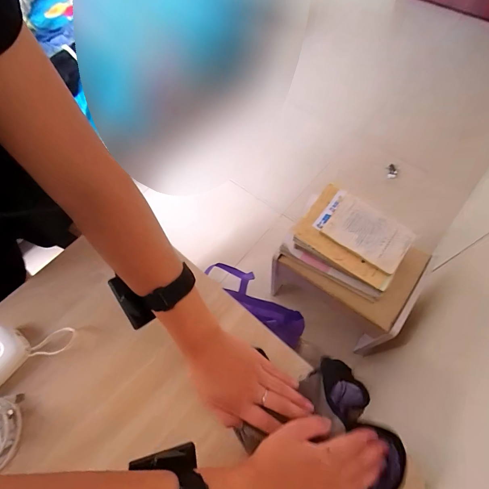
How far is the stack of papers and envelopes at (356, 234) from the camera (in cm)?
84.8
